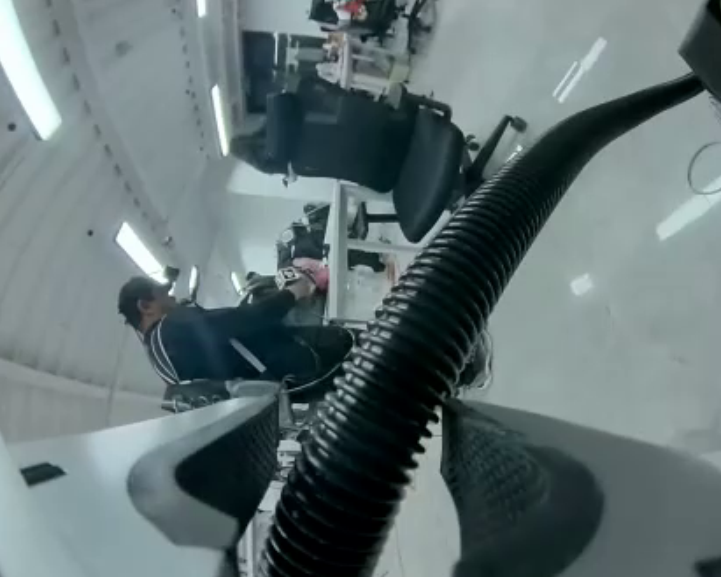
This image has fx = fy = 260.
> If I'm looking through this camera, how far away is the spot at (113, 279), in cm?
209.2
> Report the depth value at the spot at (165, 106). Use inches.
93.5
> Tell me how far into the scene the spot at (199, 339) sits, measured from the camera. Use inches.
32.8
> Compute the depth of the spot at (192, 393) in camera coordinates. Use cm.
77.7
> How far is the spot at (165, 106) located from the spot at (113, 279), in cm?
217.5
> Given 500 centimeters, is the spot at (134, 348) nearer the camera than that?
yes
